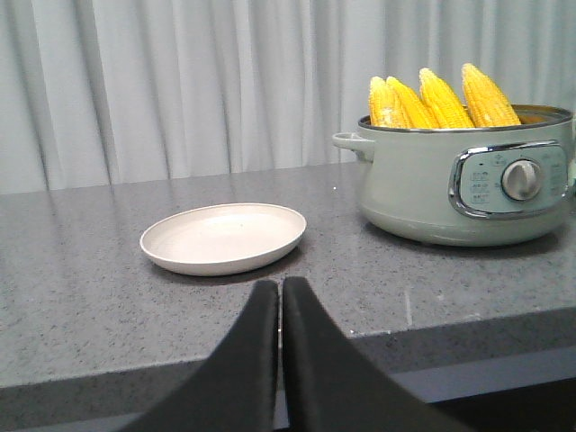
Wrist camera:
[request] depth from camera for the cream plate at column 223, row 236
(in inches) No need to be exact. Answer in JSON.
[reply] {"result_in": 22}
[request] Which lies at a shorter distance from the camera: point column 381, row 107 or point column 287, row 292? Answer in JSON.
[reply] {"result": "point column 287, row 292"}
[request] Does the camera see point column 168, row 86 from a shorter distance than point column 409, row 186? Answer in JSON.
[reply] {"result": false}
